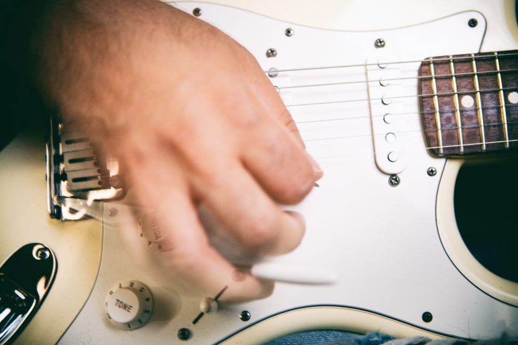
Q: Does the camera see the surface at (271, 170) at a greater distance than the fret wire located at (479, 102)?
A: no
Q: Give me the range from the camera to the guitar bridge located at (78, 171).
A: The range from the camera to the guitar bridge located at (78, 171) is 18.3 cm.
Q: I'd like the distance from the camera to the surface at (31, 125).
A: The estimated depth of the surface at (31, 125) from the camera is 19.8 cm.
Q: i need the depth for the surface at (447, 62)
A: The depth of the surface at (447, 62) is 20.7 cm.
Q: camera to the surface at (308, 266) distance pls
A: Along the camera's viewing axis, the surface at (308, 266) is 19.3 cm out.
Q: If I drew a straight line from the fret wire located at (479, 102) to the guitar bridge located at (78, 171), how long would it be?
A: As the crow flies, the fret wire located at (479, 102) to the guitar bridge located at (78, 171) is 23.1 cm.
